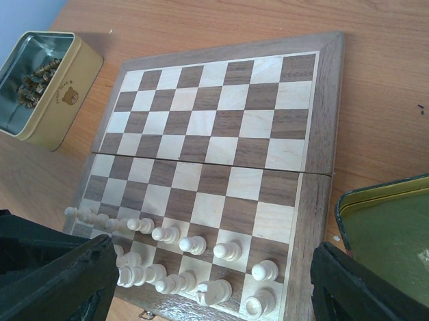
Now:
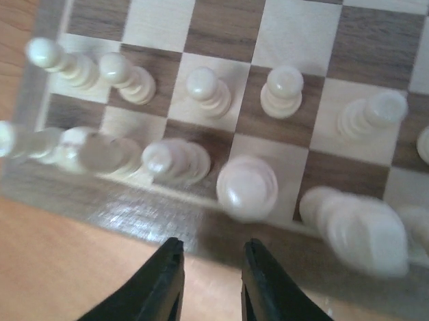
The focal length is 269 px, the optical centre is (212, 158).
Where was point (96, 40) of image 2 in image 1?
[93, 201]
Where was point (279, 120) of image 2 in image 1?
[147, 235]
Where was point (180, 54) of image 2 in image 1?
[119, 207]
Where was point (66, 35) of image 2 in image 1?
[84, 199]
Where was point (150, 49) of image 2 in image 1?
[109, 205]
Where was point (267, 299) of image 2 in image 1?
on the gripper
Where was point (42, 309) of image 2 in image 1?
out of view
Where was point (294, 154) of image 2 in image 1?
[151, 249]
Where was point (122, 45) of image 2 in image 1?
[101, 203]
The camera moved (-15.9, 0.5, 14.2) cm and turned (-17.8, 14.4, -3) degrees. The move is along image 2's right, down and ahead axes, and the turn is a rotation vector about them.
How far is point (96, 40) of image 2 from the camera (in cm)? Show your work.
Same point in image 1: (93, 201)
Lens distortion: small
Corrected for the turn = (93, 201) rotated by (17.8, -14.4, 3) degrees = (-1, 107)
Shift in x = -1 - 96 = -97 px
Pixels from centre = -1 - 212 = -213 px
Depth = (focal length × move right - pixels from centre × move ahead) / shift = (269 × (-15.9) - (-213) × 14.2) / (-97) = (-4277.1 - (-3024.6)) / (-97) = -1252.5 / (-97) = 12.9 cm
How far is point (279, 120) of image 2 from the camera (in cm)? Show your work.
Same point in image 1: (147, 235)
Lens distortion: small
Corrected for the turn = (147, 235) rotated by (17.8, -14.4, 3) degrees = (71, 147)
Shift in x = 71 - 279 = -208 px
Pixels from centre = 71 - 212 = -141 px
Depth = (focal length × move right - pixels from centre × move ahead) / shift = (269 × (-15.9) - (-141) × 14.2) / (-208) = (-4277.1 - (-2002.2)) / (-208) = -2274.9 / (-208) = 10.9 cm
